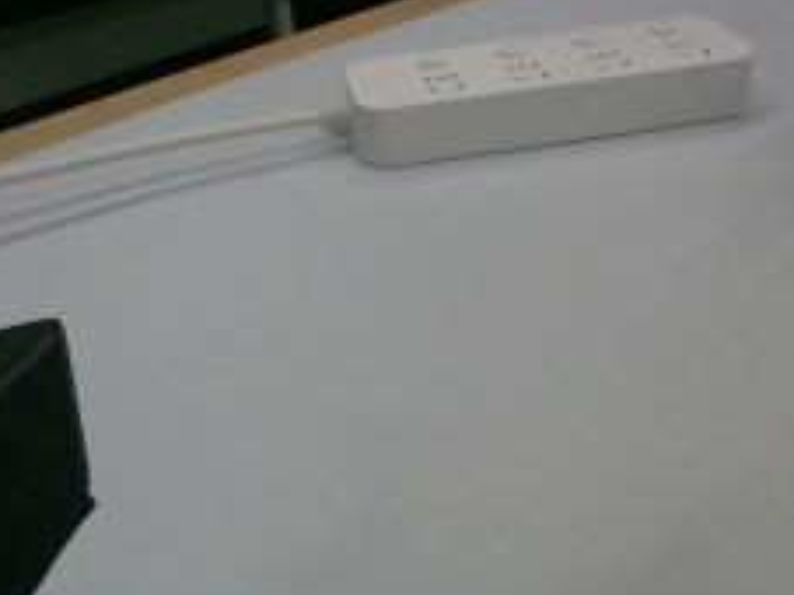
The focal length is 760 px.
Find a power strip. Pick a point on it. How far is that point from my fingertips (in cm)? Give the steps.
Where the fingertips would meet: at (456, 398), depth ≈ 11.2 cm
Power strip: at (631, 78), depth ≈ 36.8 cm
Ahead = object depth - fingertip depth = 36.8 - 11.2 = 25.6 cm
Right of the fingertips ≈ 10.8 cm
Down from the fingertips ≈ -15.1 cm
Total distance = √(ahead² + right² + down²) = √(25.6² + 10.8² + (-15.1)²) = 31.6 cm
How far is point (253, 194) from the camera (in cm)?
37.4
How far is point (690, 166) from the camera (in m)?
0.360
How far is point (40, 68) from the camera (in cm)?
182.8
